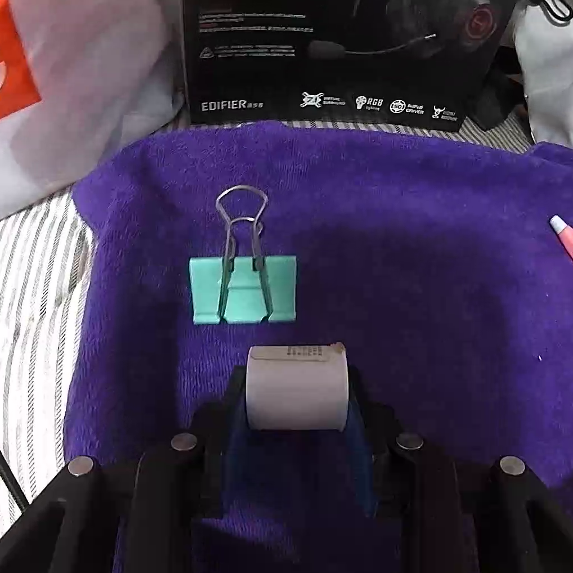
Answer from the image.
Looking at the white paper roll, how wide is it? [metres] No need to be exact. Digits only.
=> 0.03
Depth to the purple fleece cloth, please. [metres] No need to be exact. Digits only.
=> 0.16
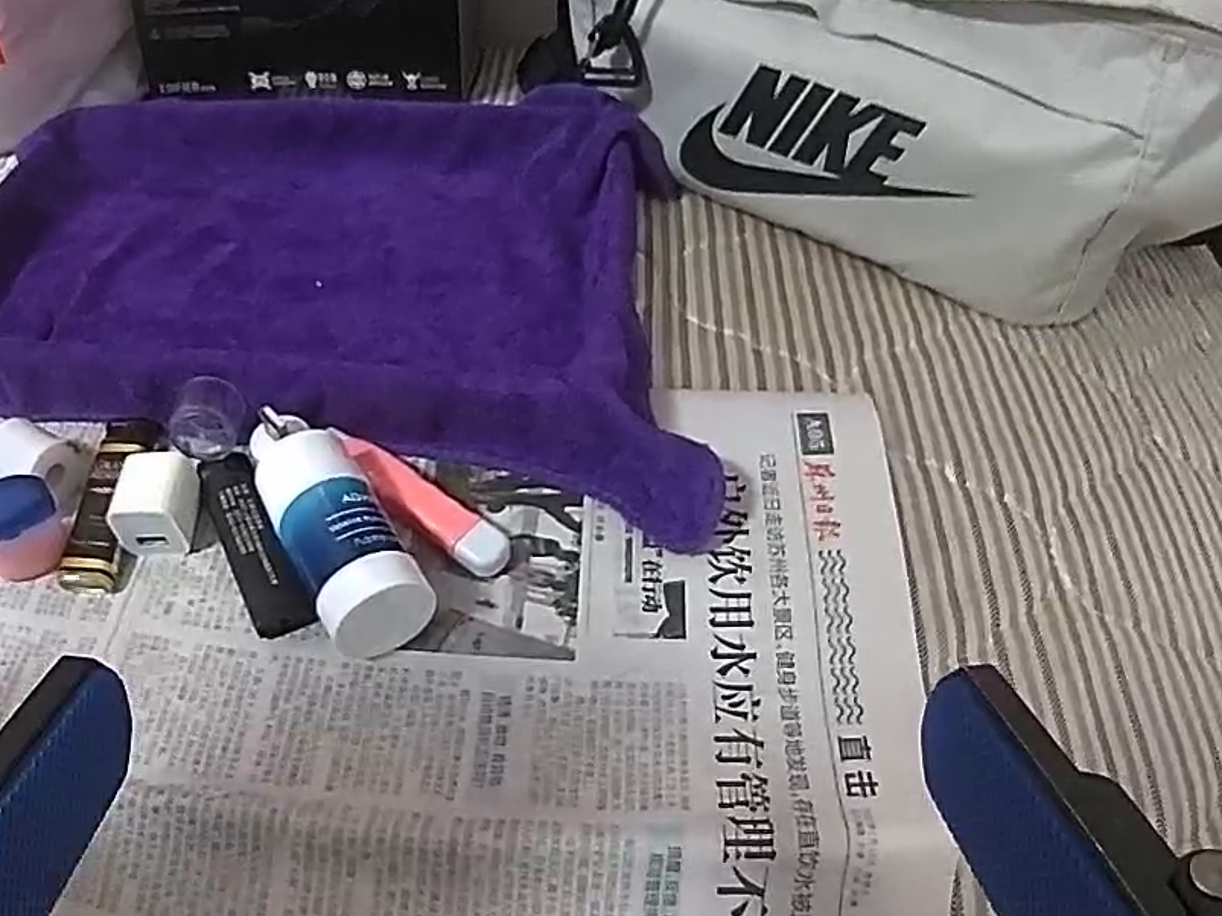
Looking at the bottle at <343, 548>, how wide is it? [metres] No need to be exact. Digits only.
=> 0.03
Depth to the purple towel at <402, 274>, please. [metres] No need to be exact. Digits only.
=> 0.42
